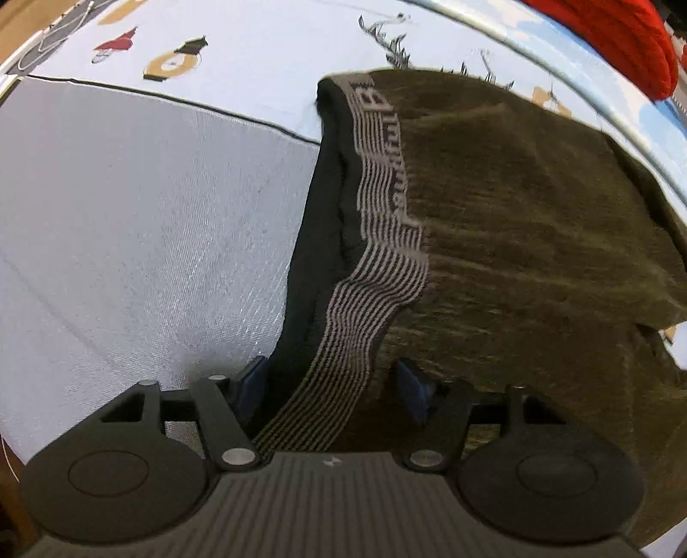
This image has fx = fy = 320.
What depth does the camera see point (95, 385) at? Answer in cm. 17.3 centimeters
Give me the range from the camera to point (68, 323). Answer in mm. 182 millimeters
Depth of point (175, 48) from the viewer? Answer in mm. 265 millimeters
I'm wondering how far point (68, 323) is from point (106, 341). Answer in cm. 4.6 centimeters
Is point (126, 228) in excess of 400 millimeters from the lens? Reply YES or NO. NO
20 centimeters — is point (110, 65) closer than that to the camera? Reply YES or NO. NO
